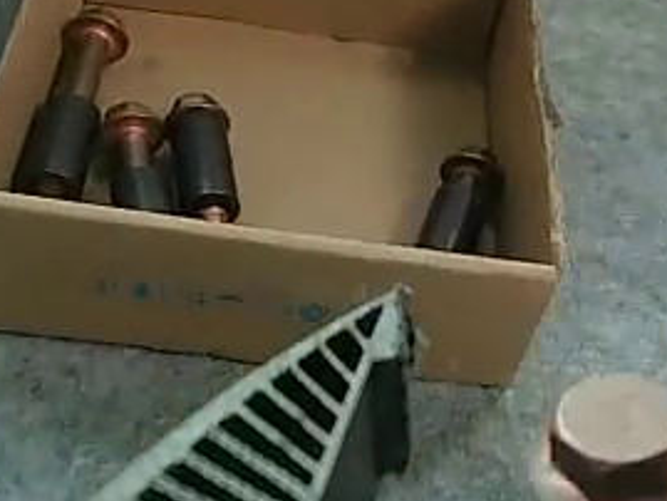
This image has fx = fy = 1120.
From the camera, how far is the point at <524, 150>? 33.8 centimetres
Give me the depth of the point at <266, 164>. 36.4 centimetres
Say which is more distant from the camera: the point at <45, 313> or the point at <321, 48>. The point at <321, 48>
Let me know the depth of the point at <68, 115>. 34.3 centimetres
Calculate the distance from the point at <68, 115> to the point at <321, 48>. 10.3 centimetres
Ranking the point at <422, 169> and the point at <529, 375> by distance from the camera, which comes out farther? The point at <422, 169>
